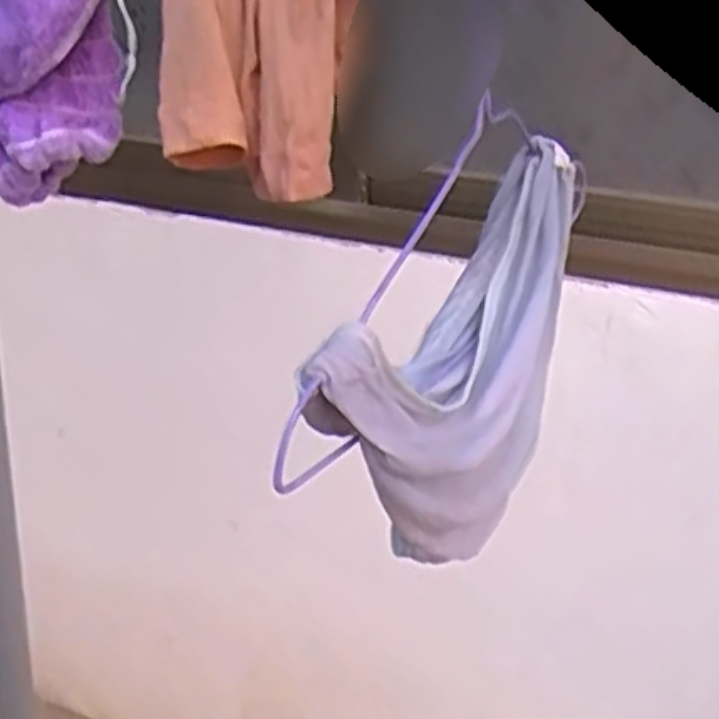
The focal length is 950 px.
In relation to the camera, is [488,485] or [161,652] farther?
[161,652]

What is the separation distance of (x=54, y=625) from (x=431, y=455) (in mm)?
1429

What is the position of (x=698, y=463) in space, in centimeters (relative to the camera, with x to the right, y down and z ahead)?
(38.8, 11.9, 109.4)

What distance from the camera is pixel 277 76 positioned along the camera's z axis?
50.0cm

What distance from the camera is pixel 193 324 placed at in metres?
1.460

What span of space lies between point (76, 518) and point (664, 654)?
38.08 inches

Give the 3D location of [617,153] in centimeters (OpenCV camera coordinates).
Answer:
(29.0, -23.1, 107.4)

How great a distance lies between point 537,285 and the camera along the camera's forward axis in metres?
0.561

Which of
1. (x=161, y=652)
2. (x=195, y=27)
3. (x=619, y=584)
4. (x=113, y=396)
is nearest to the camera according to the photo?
(x=195, y=27)

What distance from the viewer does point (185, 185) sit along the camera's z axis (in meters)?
1.272

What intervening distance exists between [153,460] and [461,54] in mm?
868

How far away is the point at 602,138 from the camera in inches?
41.89

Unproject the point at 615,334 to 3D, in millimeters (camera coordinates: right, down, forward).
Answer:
(293, -29, 1091)

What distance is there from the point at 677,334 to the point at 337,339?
733 millimetres

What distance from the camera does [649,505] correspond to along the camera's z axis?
1.142 meters

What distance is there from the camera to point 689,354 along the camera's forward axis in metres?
1.051

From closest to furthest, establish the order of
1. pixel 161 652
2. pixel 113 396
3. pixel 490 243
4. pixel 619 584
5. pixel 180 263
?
pixel 490 243 → pixel 619 584 → pixel 180 263 → pixel 113 396 → pixel 161 652

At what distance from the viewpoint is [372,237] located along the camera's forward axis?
1.208 m

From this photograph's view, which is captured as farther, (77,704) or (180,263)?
(77,704)

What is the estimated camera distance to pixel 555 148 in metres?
0.586

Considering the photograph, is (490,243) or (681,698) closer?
(490,243)

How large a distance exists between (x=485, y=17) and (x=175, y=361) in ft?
2.338

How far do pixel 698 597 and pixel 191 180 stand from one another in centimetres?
83.1
